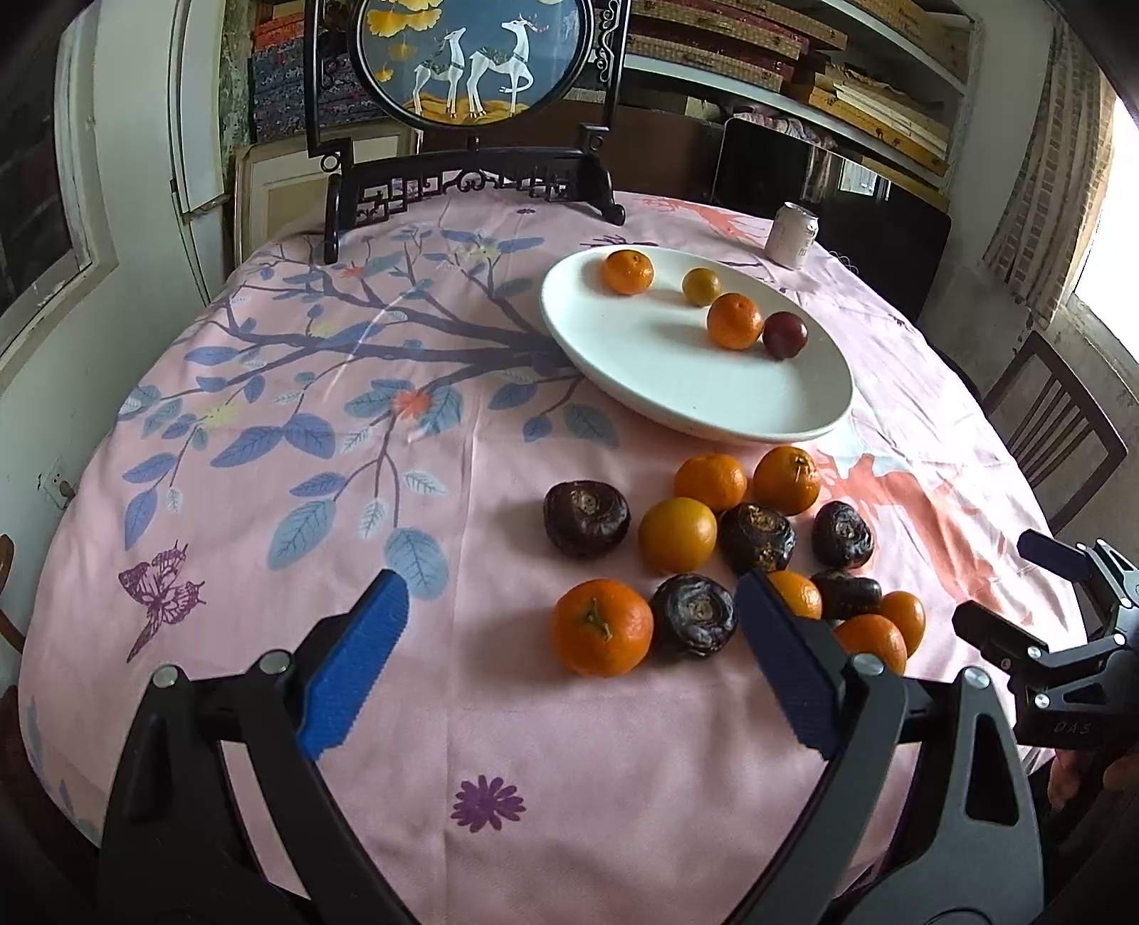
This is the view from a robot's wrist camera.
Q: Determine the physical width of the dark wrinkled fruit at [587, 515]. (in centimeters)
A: 4.0 cm
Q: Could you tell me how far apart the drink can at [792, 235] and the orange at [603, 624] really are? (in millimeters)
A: 577 mm
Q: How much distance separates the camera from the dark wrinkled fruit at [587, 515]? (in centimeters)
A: 19.9 cm
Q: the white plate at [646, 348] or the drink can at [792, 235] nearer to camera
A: the white plate
